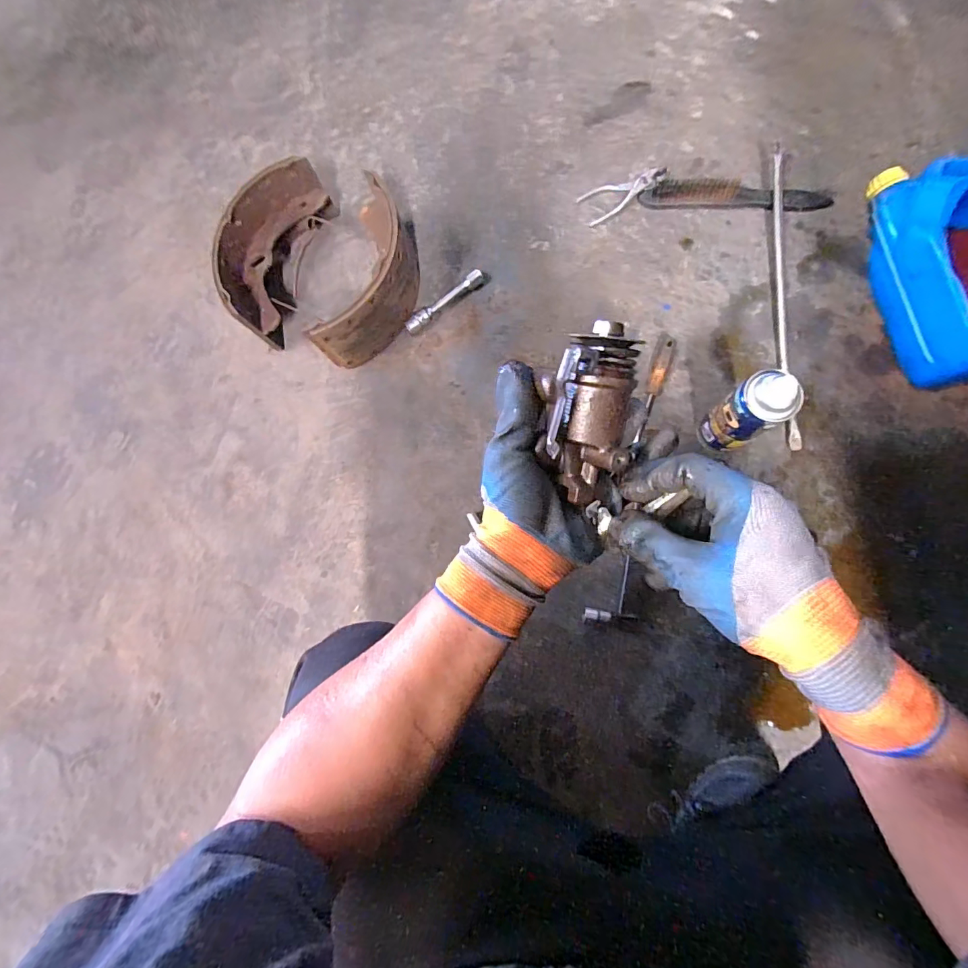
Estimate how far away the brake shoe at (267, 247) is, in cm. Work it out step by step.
Edges: (305, 158), (240, 323)
True size parallel to the image plane ≈ 28.8 cm
Size in pixels = √((305 − 240)² + (323 − 158)²) = 177 px
Focal length ≈ 440 px
Distance = focal length × true size / size in pixels = 440 × 28.8 / 177 = 71.6 cm
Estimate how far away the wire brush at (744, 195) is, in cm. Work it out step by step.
Edges: (638, 194), (833, 198)
True size parallel to the image plane ≈ 30.4 cm
Size in pixels = √((833 − 638)² + (198 − 194)²) = 195 px
Distance = focal length × true size / size in pixels = 440 × 30.4 / 195 = 68.6 cm
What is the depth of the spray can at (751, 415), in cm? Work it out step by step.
Edges: (698, 432), (801, 385)
True size parallel to the image plane ≈ 14.4 cm
Size in pixels = √((801 − 698)² + (432 − 385)²) = 113 px
Distance = focal length × true size / size in pixels = 440 × 14.4 / 113 = 56.1 cm
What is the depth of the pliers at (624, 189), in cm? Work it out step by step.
Edges: (576, 202), (667, 171)
True size parallel to the image plane ≈ 15.9 cm
Size in pixels = √((667 − 576)² + (202 − 171)²) = 96 px
Distance = focal length × true size / size in pixels = 440 × 15.9 / 96 = 72.9 cm
